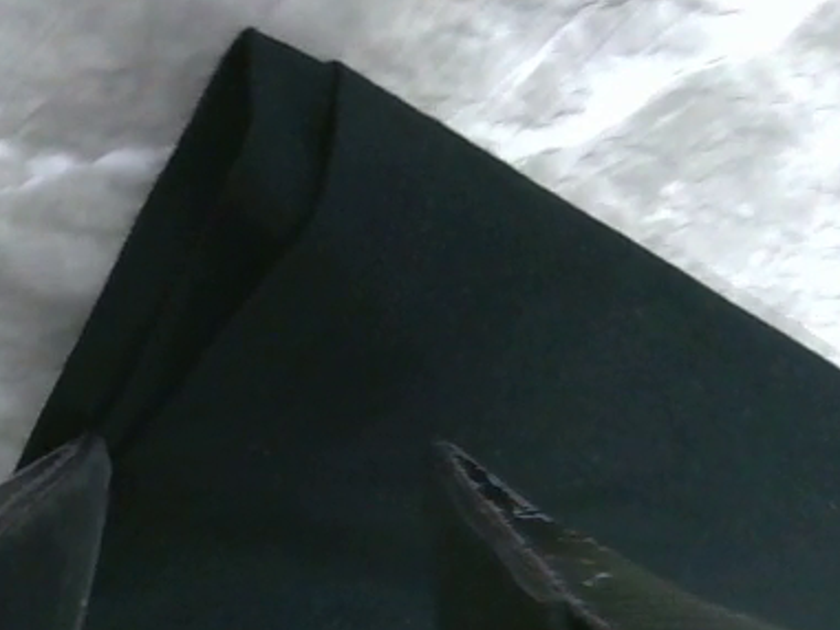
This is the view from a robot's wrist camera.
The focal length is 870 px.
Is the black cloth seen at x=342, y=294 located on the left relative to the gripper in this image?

No.

